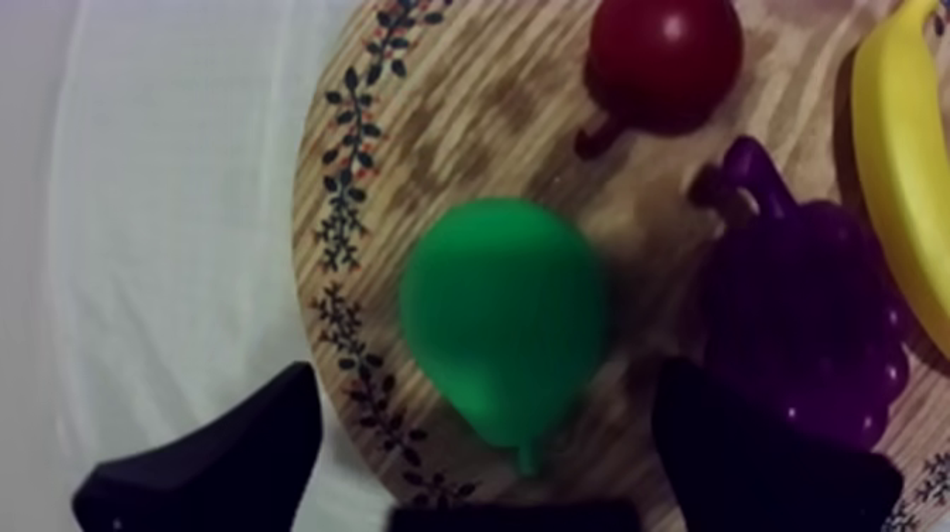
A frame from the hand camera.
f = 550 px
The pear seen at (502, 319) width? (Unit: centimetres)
6.8 centimetres

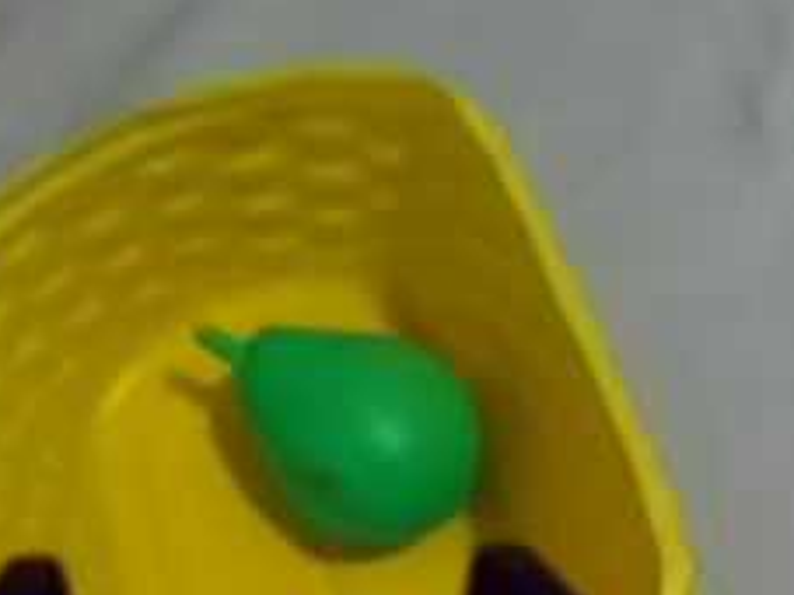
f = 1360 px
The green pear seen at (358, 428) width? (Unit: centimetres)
7.6 centimetres

